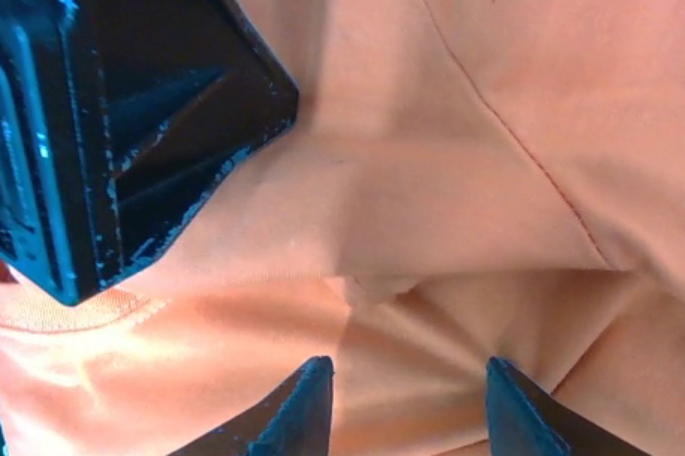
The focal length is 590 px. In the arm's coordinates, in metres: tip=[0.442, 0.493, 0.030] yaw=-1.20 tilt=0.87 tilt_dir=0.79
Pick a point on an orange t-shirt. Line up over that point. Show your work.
Orange t-shirt: pixel (581, 156)
Going straight down, the gripper lands at: (425, 363)
Offset right in the image: about 0.041 m
Offset up in the image: about 0.053 m
Image right, in the arm's axes = (cos(yaw), sin(yaw)) = (cos(-1.20), sin(-1.20)) = (0.362, -0.932)
Image up, in the arm's axes = (-sin(yaw), cos(yaw)) = (0.932, 0.362)
Move = offset right * image right + offset up * image up = 0.041 * (0.362, -0.932) + 0.053 * (0.932, 0.362) = (0.064, -0.019) m
New position = tip + move = (0.442, 0.493) + (0.064, -0.019) = (0.506, 0.474) m
Length of the move = sqrt(0.064^2 + (-0.019)^2) = 0.067 m
Already lined up (within 0.02 m)? 0.067 >= 0.02, so no
